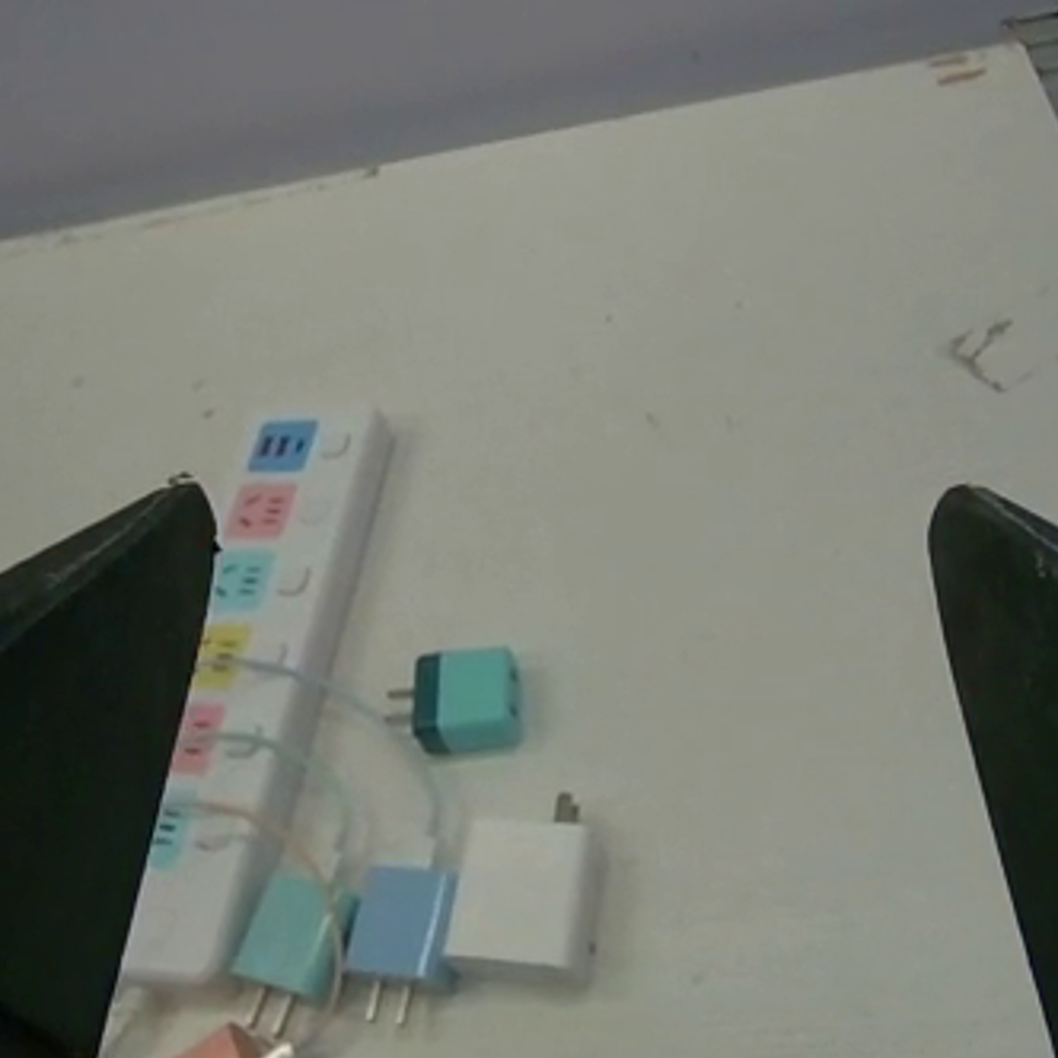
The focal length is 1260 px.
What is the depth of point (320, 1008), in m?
0.506
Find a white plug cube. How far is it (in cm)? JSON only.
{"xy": [530, 884], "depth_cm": 49.6}
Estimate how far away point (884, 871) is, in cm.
49.8
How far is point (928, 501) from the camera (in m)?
0.606
